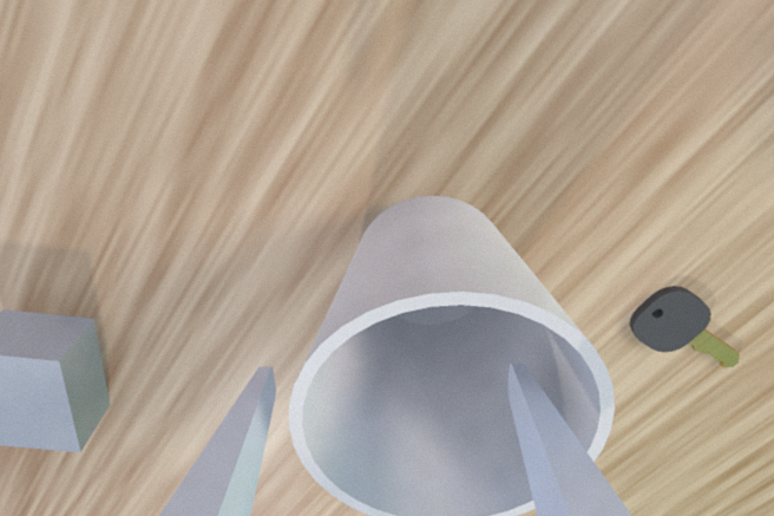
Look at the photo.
By how much, and which way, is the point at (113, 126) off to the side of the gripper (meters)? -> Around 0.084 m to the left.
Does the cup appear on the right-hand side relative to the gripper? Yes or no? -> Yes.
How far is the block located at (37, 380) from the fingertips, broken down into sideways, up-down and forward-back (meters)? -> Travel 0.120 m to the left, 0.027 m down and 0.030 m forward.
my fingertips and the key, less than 0.08 m apart? Yes or no? -> No.
Looking at this photo, what's the depth of the cup (meters)? -> It's roughly 0.179 m from the lens.
Project the fingertip-to-point at (576, 86) vector onto the approach axis: how long is it (meters)? -> 0.052 m from the fingertips.
Is moving up or moving down in the wrist cam view what aims the gripper at the point at (113, 126)? -> Looks like up.
How far ahead of your fingertips is the point at (732, 351), counting only the way the gripper faces (meters)? -> 0.049 m from the fingertips.
